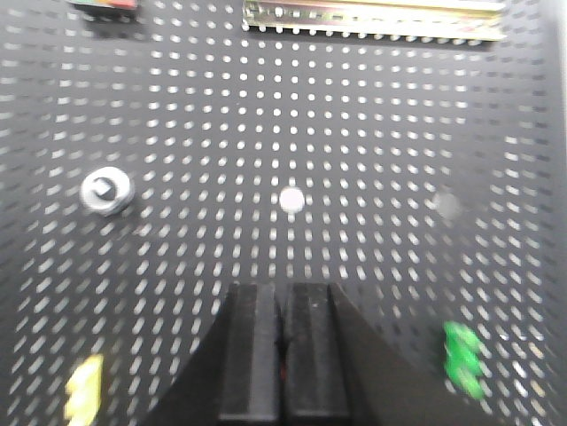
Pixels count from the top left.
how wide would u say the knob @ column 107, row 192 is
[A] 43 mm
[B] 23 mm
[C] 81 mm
[A]

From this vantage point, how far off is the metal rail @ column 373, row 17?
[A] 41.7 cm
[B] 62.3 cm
[A]

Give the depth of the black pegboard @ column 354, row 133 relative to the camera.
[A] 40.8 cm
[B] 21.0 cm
[A]

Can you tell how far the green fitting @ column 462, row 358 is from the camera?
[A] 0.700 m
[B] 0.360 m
[B]

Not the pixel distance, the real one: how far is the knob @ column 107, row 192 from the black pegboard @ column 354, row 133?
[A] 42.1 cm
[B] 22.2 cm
[B]

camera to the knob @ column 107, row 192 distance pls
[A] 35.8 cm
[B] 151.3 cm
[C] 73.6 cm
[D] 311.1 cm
[A]

